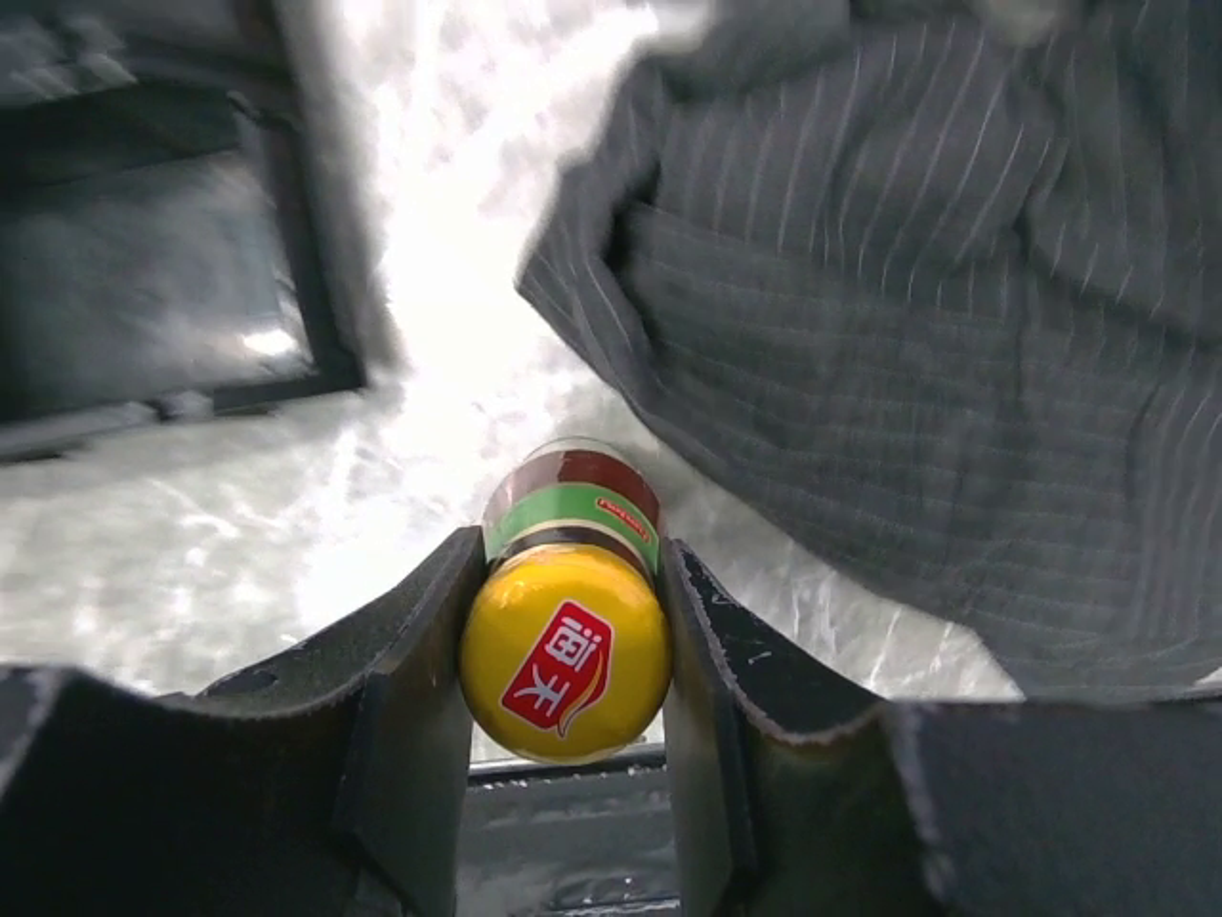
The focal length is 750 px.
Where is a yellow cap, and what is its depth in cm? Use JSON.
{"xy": [566, 639], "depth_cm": 11.4}
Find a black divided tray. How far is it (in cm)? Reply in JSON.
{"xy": [167, 295], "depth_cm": 31.3}
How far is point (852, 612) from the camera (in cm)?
32.9
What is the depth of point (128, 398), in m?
0.32
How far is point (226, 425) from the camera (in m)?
0.32
